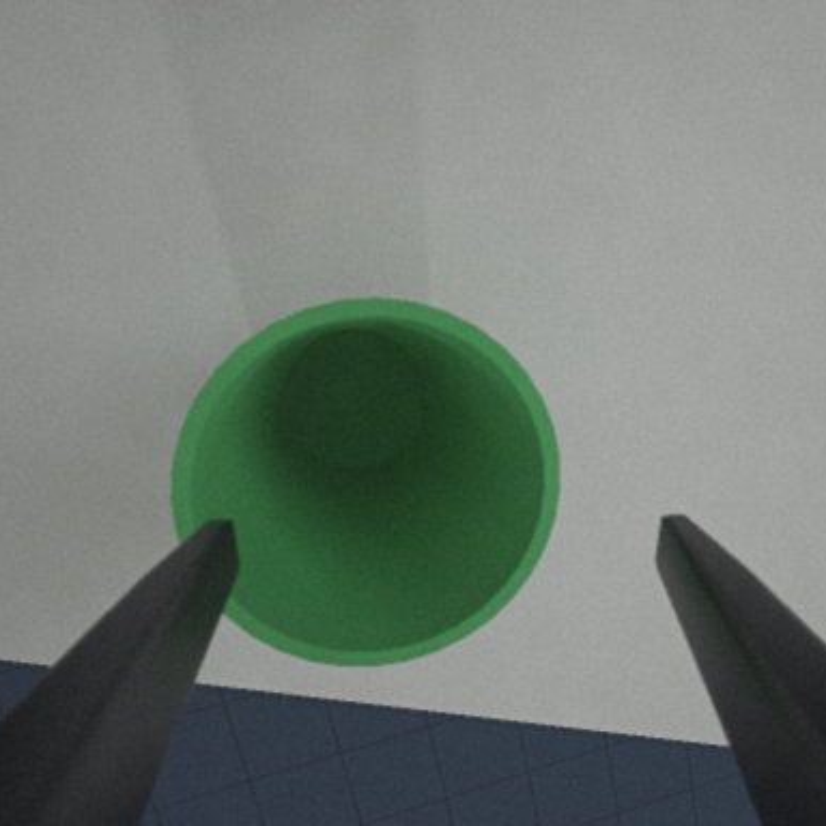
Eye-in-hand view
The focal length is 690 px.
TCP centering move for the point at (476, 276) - 0.9cm to the right and 1.0cm up
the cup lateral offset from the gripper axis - 2.1cm to the left
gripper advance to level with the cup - 8.6cm
